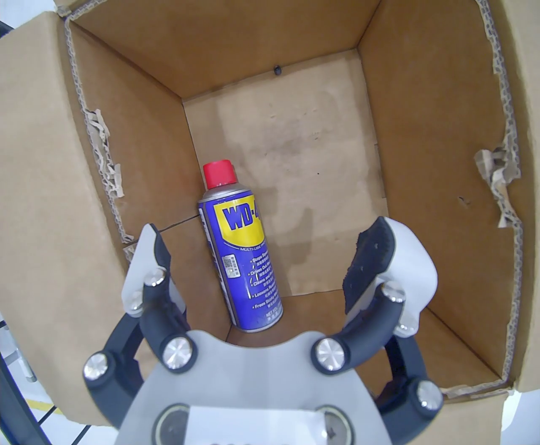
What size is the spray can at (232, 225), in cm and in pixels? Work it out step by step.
Actual size: about 19.4 cm
Endpoints: (214, 162), (262, 329)
Size in the image = sqrt((262 - 214)^2 + (329 - 162)^2) = 174 px
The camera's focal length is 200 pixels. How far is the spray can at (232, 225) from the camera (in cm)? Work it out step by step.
Distance from the camera = focal length * actual size / size in the image = 200 * 19.4 / 174 = 22.3 cm
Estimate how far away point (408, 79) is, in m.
0.15
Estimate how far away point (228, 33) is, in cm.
15.8
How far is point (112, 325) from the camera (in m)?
0.13
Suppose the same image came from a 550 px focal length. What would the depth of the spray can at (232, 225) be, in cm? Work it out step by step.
Distance from the camera = focal length * actual size / size in the image = 550 * 19.4 / 174 = 61.3 cm
